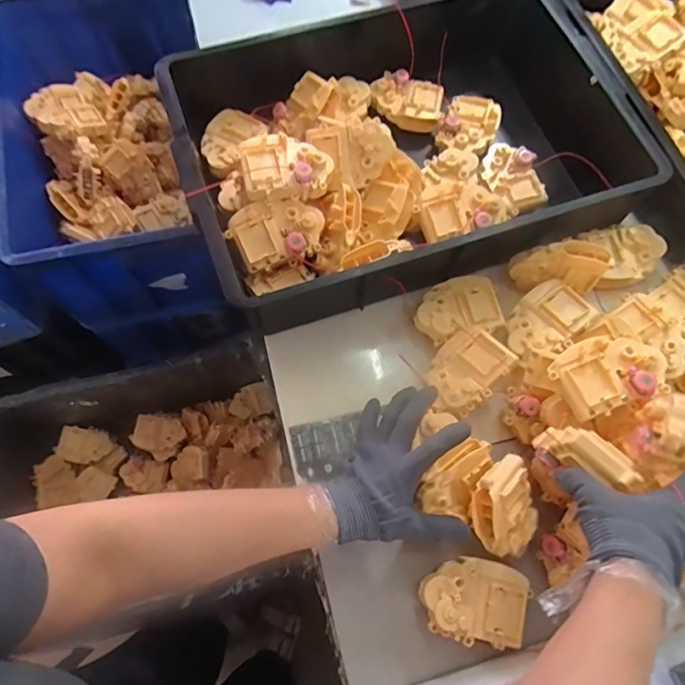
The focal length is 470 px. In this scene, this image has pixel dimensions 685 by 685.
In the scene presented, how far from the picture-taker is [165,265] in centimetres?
78.5

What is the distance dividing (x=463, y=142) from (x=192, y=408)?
0.729 meters

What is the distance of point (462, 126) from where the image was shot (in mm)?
638

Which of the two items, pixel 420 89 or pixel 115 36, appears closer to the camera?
pixel 420 89

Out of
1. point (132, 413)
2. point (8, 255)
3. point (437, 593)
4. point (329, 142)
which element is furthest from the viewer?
point (132, 413)

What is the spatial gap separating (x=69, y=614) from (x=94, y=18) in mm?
1002

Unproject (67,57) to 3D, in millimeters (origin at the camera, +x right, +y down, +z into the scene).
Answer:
(-499, -512, 890)

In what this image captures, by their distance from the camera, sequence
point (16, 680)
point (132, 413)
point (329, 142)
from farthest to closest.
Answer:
point (132, 413) → point (329, 142) → point (16, 680)

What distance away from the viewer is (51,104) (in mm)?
848

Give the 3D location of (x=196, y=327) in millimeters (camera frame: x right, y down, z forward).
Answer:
(-311, -28, 1003)

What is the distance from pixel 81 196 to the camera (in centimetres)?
82.6

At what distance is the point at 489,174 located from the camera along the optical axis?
0.616m

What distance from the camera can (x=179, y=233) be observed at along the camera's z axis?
2.302 ft

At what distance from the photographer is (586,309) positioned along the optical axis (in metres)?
0.527

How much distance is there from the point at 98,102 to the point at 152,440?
0.624 meters

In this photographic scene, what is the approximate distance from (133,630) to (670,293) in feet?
2.860

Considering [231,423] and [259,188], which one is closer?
[259,188]

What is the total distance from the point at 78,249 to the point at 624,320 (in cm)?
71.1

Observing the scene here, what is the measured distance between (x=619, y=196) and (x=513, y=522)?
0.359m

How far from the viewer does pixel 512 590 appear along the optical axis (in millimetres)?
426

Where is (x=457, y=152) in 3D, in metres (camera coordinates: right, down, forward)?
(0.143, -0.236, 0.621)

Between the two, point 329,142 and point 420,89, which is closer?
point 329,142

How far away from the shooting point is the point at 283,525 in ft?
1.193
